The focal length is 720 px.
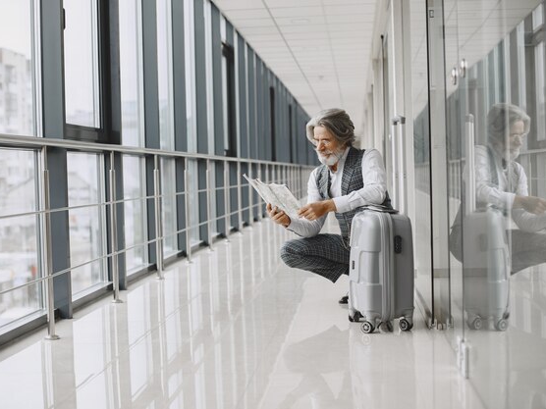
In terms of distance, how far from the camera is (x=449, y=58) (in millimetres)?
2199

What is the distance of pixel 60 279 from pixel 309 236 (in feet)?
3.45

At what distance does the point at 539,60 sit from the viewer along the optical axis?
48.9 inches

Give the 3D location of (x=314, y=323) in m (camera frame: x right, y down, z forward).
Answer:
(0.16, 0.46, 2.78)

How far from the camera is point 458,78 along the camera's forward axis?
2045 mm

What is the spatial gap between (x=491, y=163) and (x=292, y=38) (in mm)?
6628

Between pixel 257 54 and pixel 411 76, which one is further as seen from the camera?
pixel 257 54

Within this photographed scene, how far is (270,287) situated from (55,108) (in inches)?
54.1

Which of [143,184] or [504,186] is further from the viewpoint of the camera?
[143,184]

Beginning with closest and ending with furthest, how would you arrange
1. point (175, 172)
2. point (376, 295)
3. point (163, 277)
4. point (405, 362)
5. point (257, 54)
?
point (405, 362) < point (376, 295) < point (163, 277) < point (175, 172) < point (257, 54)

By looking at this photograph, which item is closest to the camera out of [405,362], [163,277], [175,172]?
[405,362]

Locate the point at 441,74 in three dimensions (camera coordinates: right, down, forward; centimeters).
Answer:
(56, -43, 238)

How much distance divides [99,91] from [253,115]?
5645 millimetres

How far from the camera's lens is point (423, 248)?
285cm

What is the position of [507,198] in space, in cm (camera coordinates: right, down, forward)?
(48, -1, 148)

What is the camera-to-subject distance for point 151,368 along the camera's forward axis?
217 cm

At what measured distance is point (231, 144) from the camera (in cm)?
758

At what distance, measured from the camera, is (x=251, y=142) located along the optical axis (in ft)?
30.2

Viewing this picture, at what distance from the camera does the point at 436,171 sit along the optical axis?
2.55 m

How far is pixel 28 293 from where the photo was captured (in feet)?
9.56

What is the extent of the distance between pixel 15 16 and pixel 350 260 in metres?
1.65

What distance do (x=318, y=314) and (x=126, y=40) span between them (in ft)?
7.61

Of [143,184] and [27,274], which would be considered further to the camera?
[143,184]
